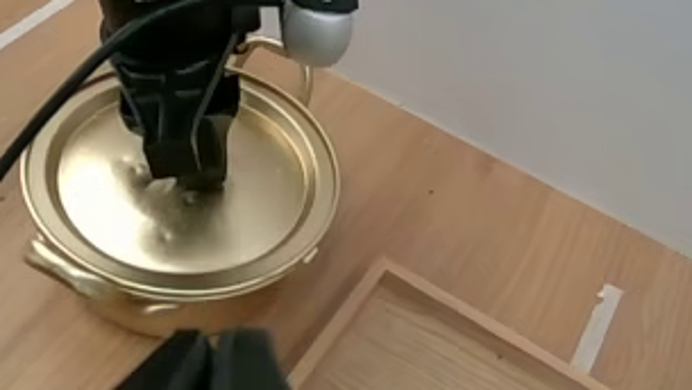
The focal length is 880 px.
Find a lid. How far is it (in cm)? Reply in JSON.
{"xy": [164, 241], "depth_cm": 44.0}
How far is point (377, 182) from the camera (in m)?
0.589
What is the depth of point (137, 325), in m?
0.463
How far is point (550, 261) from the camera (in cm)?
56.2
